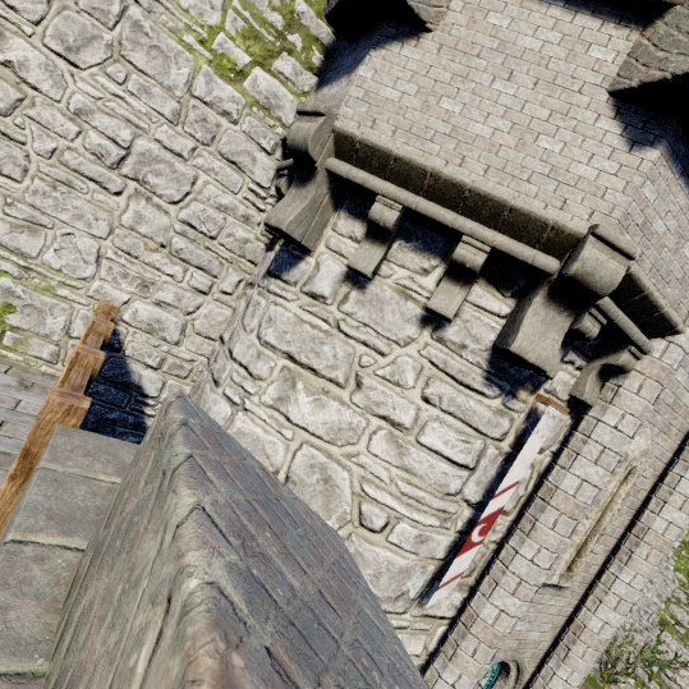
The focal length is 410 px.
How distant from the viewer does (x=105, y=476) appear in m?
2.58

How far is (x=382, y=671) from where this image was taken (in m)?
1.26

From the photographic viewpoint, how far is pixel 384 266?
4.91m

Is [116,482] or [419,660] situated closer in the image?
[116,482]

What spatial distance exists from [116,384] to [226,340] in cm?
176

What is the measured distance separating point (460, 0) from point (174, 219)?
4.31 m

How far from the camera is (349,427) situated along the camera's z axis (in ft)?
15.9

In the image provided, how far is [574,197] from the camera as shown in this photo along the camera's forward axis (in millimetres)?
3961

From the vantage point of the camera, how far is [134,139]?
543cm

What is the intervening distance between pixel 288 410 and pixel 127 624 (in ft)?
13.4

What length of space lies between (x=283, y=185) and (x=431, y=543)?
507cm

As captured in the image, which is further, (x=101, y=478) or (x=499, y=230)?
(x=499, y=230)

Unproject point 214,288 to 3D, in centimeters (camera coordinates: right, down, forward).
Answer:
(-197, -84, 631)

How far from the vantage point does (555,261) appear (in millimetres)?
4063

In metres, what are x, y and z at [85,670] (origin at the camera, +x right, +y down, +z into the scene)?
(-0.71, 0.89, 1.10)

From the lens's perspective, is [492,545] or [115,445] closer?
[115,445]

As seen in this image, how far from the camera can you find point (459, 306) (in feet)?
14.7

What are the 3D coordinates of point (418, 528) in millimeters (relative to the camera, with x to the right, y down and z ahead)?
(877, 2173, 4711)

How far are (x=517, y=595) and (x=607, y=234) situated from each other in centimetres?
436

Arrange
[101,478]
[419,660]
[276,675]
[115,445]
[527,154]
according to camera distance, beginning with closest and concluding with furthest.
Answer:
[276,675] → [101,478] → [115,445] → [527,154] → [419,660]

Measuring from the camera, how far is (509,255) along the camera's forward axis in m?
4.20

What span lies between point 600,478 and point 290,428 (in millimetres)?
3856

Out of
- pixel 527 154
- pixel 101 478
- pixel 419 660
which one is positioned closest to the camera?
pixel 101 478
